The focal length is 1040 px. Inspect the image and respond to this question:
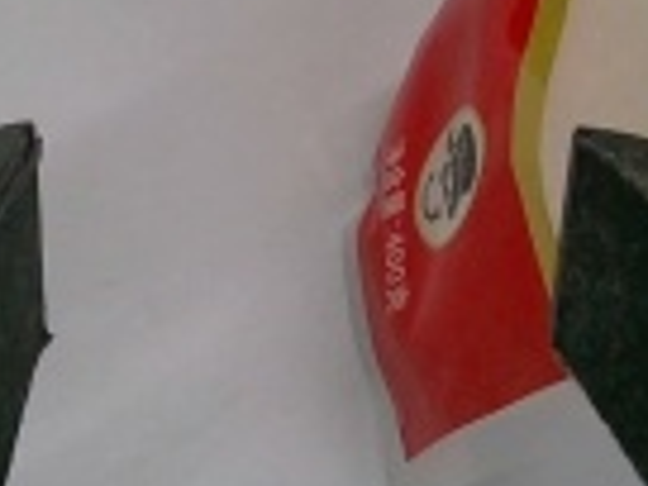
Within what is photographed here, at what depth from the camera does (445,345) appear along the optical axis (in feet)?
0.520

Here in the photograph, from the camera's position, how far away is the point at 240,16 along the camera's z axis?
21.1 cm

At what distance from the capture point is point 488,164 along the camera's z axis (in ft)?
0.508

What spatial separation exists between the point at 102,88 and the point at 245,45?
0.032 meters

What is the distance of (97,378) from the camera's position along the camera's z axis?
0.170m

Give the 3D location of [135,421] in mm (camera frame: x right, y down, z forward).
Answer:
(-31, 29, 169)

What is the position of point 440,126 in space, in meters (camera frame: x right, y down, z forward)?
(0.018, -0.019, 0.169)

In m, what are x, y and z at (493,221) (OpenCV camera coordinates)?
(0.024, -0.003, 0.152)

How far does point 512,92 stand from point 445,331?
0.036 meters

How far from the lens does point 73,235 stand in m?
0.178

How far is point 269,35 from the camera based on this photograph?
211 mm

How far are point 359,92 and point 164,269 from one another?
6.0cm

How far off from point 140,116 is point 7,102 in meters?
0.025

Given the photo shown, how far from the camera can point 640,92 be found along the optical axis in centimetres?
12.4

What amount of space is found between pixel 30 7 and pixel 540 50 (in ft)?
0.322

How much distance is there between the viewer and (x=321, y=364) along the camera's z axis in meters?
0.186

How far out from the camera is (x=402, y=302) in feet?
0.565
